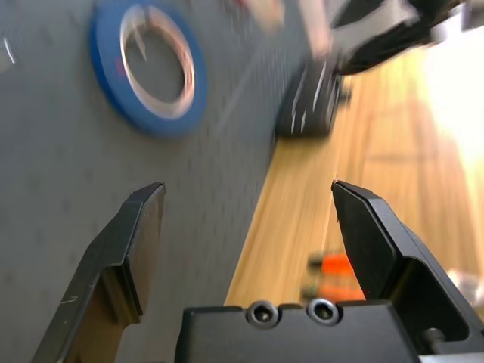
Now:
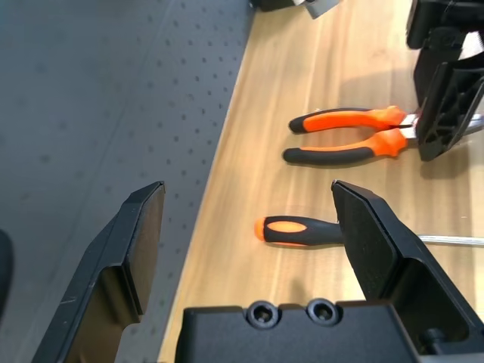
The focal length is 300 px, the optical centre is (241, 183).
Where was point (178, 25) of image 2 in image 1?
[211, 164]
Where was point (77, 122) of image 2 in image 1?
hidden
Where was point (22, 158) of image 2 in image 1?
[53, 293]
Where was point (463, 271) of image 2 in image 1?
out of view
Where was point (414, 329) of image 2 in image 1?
on the gripper
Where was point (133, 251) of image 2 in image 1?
on the gripper
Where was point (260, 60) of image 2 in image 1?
[277, 188]
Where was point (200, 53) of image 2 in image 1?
[225, 186]
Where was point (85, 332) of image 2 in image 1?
on the gripper
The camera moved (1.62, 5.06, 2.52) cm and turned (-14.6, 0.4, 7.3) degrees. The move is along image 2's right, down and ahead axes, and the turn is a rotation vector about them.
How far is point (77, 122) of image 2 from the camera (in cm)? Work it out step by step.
Same point in image 1: hidden, so can't triangulate
Estimated depth ≈ 20.3 cm
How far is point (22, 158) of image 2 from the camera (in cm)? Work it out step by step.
Same point in image 1: (53, 293)
Lens distortion: small
With the camera's turn undone = (53, 293) rotated by (14.6, -0.4, -7.3) degrees = (72, 234)
Shift in y = 234 - 158 = 76 px
Pixels from centre = 234 - 183 = 51 px
Depth = (focal length · move down - pixels from centre · move ahead) / shift = (300 · 5.06 - 51 · 2.52) / 76 = (1518 - 128.52) / 76 = 1389.48 / 76 = 18.3 cm
